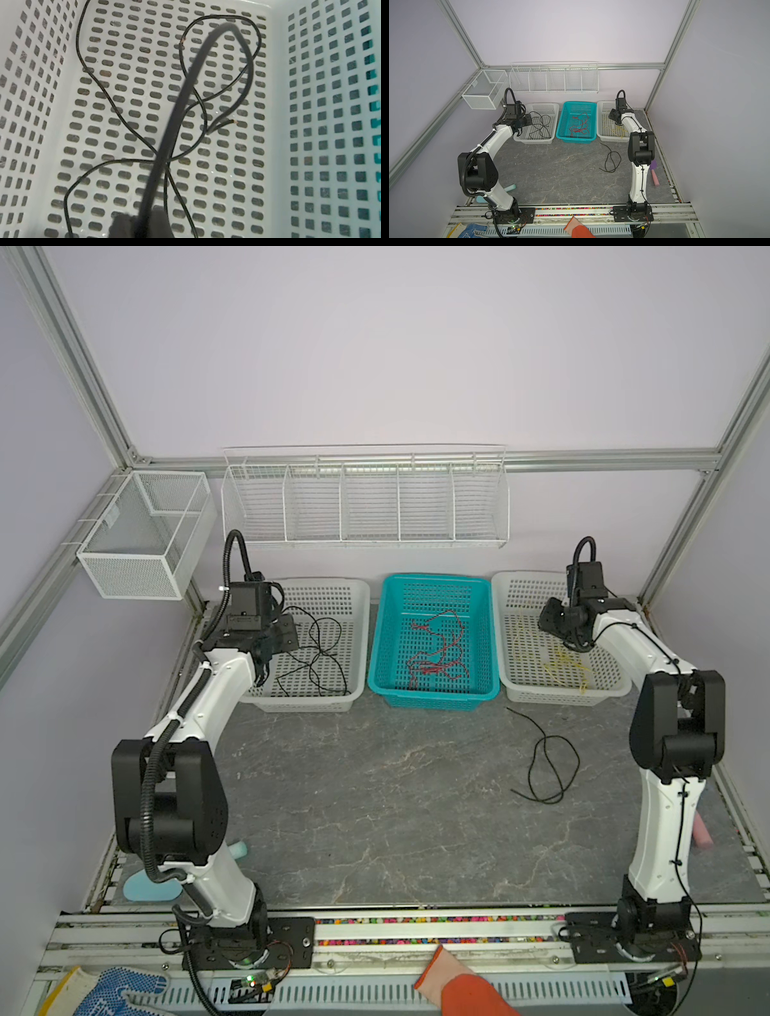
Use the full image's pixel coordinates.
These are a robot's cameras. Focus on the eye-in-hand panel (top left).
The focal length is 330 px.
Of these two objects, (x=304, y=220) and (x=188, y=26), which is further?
(x=188, y=26)

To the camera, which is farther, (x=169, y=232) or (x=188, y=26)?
(x=188, y=26)

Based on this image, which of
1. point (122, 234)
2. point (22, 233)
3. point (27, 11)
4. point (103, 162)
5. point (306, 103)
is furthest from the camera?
point (306, 103)

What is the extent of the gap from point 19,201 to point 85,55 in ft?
0.40

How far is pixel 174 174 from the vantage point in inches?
11.18

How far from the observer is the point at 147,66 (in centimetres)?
29.4

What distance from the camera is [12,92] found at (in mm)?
199

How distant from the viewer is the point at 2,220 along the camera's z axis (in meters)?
0.21

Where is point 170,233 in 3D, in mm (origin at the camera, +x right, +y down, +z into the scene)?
(-6, 26, 91)

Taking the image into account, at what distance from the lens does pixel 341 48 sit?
26.7cm

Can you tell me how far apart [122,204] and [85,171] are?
0.04 m

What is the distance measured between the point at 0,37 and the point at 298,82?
0.24m

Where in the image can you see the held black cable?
(185, 86)

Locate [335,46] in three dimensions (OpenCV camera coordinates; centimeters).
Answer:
(11.2, -5.6, 27.8)

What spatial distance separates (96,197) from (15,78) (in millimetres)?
113

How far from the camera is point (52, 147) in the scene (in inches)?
10.26

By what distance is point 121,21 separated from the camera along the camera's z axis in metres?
0.29

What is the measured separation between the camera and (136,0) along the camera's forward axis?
301 millimetres
